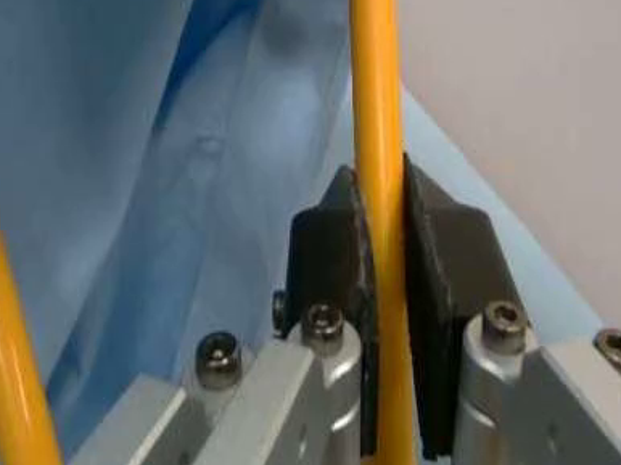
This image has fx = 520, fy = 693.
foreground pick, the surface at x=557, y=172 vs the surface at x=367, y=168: The surface at x=367, y=168
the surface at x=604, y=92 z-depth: 0.549 m
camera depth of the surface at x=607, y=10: 0.527 m
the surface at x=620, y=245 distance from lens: 0.584 m
